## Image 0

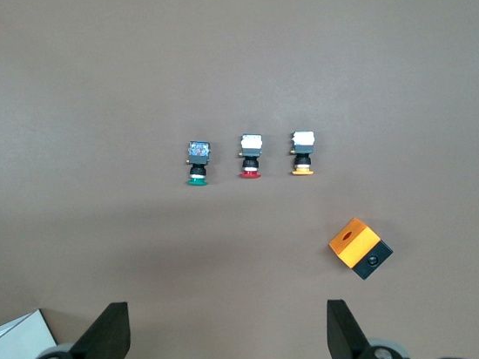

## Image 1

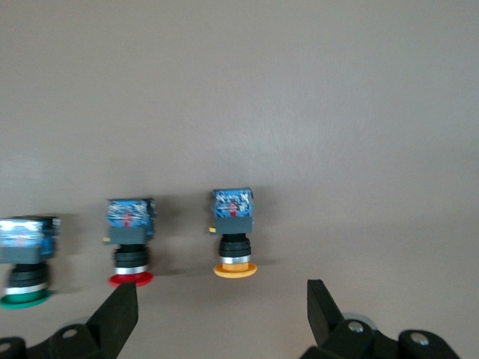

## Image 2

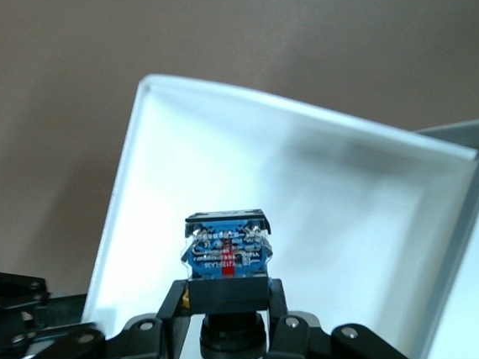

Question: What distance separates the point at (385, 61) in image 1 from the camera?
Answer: About 28.1 centimeters.

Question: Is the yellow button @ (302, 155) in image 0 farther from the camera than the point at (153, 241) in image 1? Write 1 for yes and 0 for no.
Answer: 1

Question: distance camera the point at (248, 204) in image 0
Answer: About 65.1 centimeters.

